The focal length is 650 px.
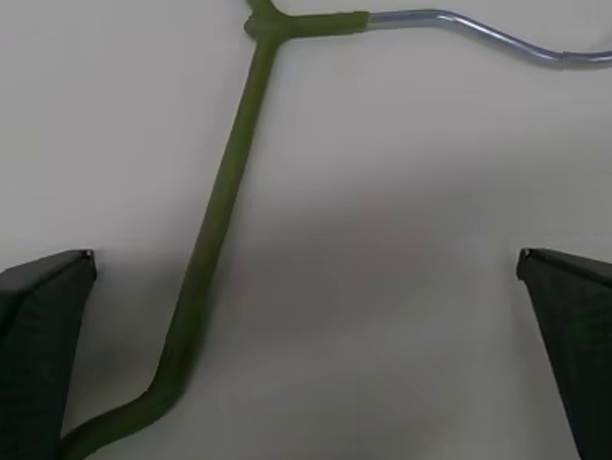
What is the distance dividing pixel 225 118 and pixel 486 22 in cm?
5.7

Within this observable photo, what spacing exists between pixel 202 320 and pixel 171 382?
1.1cm

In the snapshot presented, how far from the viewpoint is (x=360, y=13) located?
122mm

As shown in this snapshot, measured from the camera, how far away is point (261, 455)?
0.10m

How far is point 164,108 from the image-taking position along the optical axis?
0.360 ft

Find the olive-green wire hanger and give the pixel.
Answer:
[234,144]

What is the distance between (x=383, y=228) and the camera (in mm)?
112

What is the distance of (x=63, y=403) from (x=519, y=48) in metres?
0.10

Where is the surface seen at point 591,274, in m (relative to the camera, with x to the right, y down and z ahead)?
(0.038, 0.006, 0.090)

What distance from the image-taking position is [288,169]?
112 millimetres

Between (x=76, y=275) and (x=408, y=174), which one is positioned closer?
(x=76, y=275)

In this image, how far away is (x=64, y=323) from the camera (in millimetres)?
83

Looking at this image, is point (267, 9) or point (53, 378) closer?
point (53, 378)

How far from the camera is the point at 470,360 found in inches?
4.24

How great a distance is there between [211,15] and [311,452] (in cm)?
7.8

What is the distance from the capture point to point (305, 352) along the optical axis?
103 millimetres

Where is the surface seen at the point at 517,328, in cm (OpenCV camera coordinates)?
(3.5, 1.6, 11.1)
